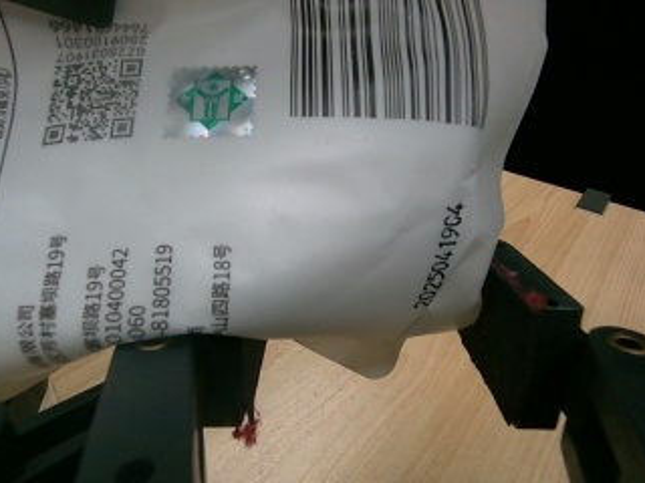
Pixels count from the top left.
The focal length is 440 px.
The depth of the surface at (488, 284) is 78 millimetres.
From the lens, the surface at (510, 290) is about 72 millimetres away.
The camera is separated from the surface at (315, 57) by 63 millimetres.
